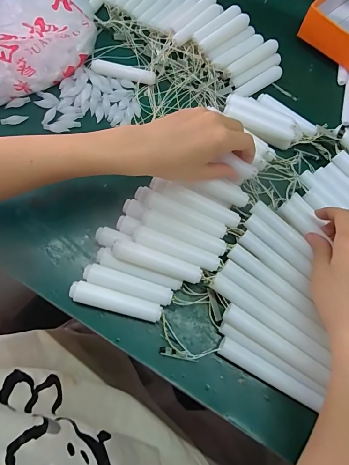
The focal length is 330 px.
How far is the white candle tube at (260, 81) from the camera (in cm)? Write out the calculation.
Edge pixels: (237, 95), (281, 68)
Actual span ≈ 7.3 cm
Apparent span = √((281 − 237)² + (95 − 68)²) = 52 px
Distance from the camera = focal length × actual span ÷ apparent span = 330 × 7.3 ÷ 52 = 46.3 cm
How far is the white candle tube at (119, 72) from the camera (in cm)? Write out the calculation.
Edge pixels: (90, 65), (156, 80)
Actual span ≈ 9.7 cm
Apparent span = √((156 − 90)² + (80 − 65)²) = 68 px
Distance from the camera = focal length × actual span ÷ apparent span = 330 × 9.7 ÷ 68 = 47.1 cm
